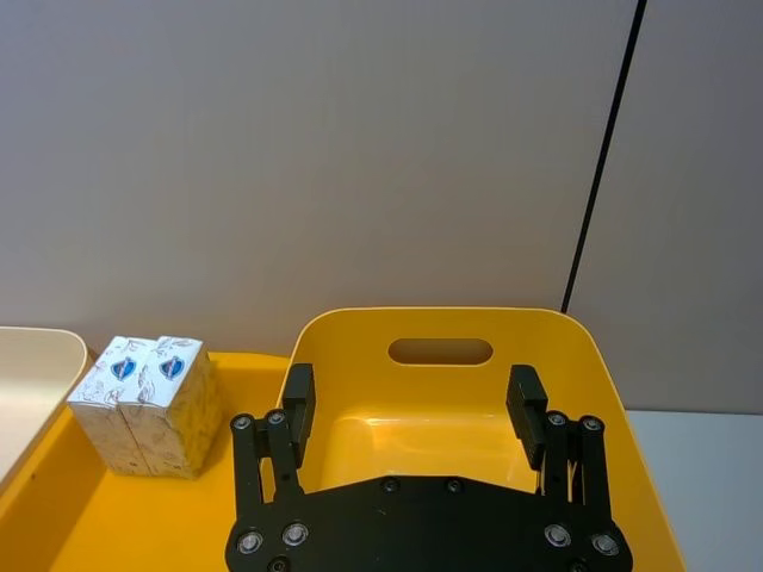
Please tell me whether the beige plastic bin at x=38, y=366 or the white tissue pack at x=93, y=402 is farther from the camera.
the beige plastic bin
